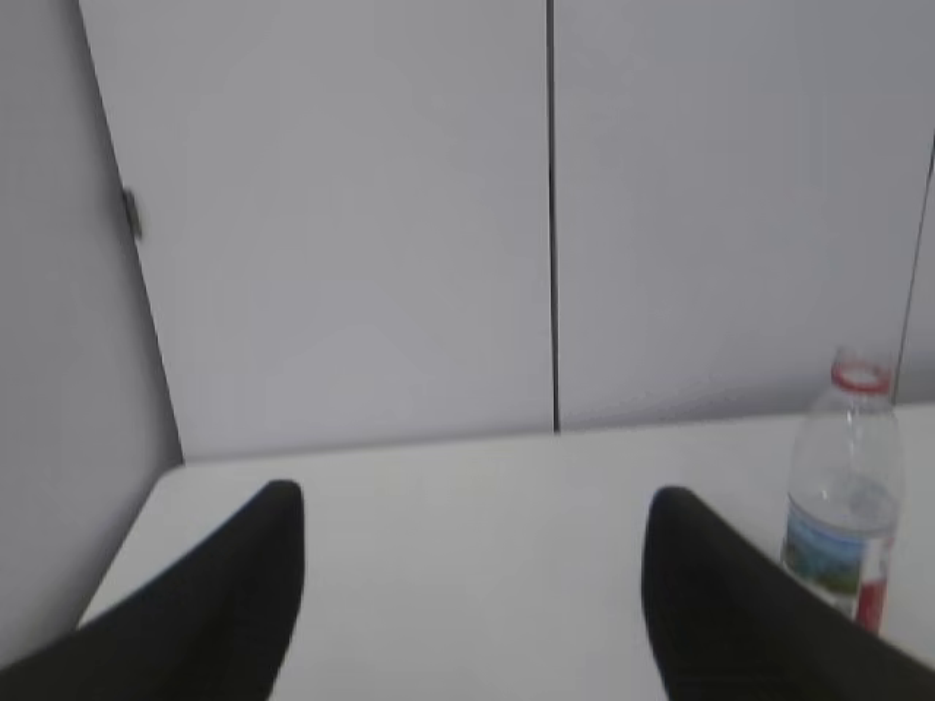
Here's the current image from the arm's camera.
Prompt: Estimate how far the bottle at (845, 497) sits to the left or right of the gripper tips. Use metres. Format: JSON Positive means right.
Response: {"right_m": 0.215}

Prompt: Along the approach vector, what's the offset from the TCP to the bottle at (845, 497) in metres? Format: JSON
Response: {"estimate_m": 0.257}

